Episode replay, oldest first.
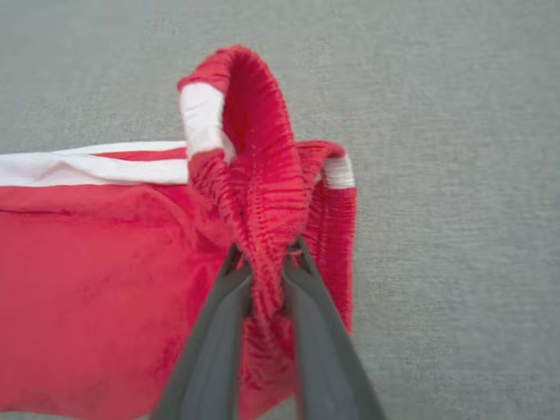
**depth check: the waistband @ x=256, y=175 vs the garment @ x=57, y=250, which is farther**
the garment

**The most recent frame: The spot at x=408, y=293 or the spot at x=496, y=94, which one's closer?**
the spot at x=408, y=293

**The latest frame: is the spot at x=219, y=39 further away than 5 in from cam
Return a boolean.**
true

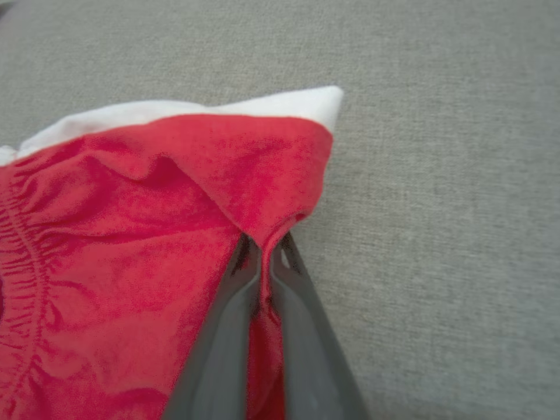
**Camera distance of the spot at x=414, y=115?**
5.7 in

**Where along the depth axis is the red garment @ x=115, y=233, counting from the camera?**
4.5 in

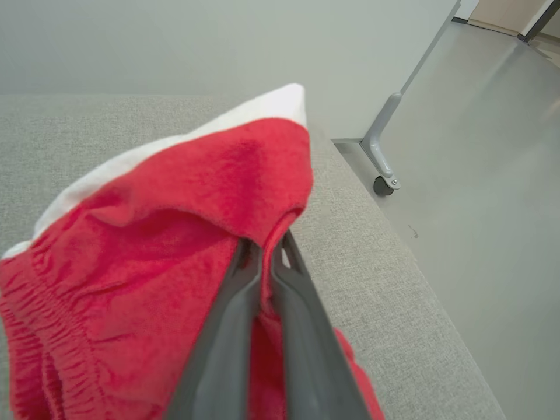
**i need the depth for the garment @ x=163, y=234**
4.4 in

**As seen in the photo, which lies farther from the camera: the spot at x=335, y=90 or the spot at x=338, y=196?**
the spot at x=335, y=90

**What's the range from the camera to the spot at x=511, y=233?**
37.1 in

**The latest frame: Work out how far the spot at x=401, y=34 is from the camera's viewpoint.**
27.3 in

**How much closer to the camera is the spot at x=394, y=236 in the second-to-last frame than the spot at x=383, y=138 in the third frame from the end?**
2.2 in

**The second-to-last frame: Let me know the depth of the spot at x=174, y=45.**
7.7 in

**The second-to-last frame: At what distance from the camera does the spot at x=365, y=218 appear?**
4.9 in

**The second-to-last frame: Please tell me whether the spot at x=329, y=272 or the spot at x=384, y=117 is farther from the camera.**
the spot at x=384, y=117

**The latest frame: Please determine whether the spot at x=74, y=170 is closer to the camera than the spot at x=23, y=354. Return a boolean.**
false

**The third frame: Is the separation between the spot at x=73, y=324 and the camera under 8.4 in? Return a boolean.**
true

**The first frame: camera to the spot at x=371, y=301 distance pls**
5.8 in

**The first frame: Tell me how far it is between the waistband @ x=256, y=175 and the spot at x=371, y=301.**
3.6 in

